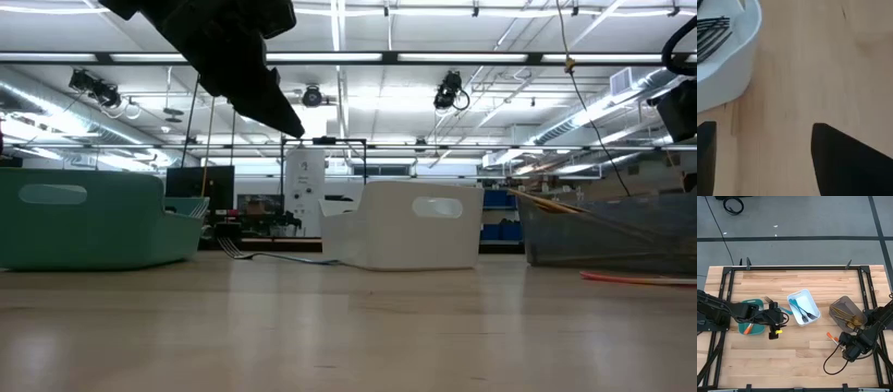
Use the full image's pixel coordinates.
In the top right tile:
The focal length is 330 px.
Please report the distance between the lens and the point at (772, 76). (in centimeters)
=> about 26.0 cm
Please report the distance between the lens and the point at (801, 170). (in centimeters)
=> about 23.4 cm
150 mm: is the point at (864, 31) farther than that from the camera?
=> yes
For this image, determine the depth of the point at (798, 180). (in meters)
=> about 0.231 m
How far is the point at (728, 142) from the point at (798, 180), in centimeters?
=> about 5.5 cm
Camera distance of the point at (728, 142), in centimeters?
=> about 23.6 cm
